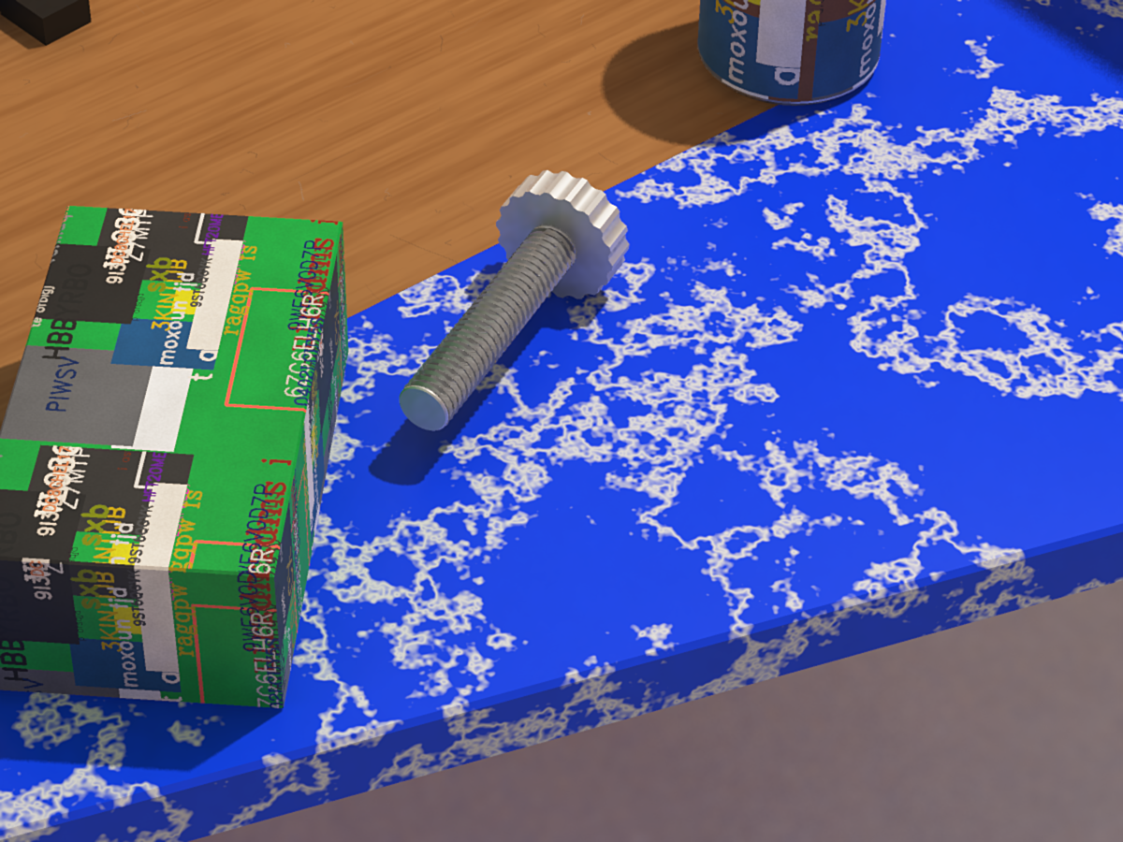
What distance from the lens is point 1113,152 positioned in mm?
1203

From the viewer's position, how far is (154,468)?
0.977 m

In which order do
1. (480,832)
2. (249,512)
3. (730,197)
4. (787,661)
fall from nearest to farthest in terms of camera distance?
(249,512)
(787,661)
(730,197)
(480,832)

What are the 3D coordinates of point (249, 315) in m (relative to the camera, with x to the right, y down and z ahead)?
(-0.105, -0.035, 1.030)

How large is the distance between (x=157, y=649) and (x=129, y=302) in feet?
0.428

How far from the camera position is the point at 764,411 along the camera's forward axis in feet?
3.584

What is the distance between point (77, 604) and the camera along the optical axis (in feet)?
3.146

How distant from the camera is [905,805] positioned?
5.882 ft

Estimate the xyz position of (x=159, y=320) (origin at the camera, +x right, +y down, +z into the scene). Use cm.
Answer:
(-13.5, -3.4, 102.8)

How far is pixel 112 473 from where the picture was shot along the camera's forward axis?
3.197 feet

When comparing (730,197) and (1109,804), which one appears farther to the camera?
(1109,804)

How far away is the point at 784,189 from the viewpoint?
1.183 m

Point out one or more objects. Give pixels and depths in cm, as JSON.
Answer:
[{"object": "bolt", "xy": [543, 258], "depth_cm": 110.3}]

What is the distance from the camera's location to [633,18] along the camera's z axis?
1262 millimetres

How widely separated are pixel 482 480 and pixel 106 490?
0.151m

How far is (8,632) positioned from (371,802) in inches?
32.87

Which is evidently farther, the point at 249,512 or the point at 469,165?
the point at 469,165

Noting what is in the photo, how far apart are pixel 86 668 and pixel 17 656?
0.88 inches
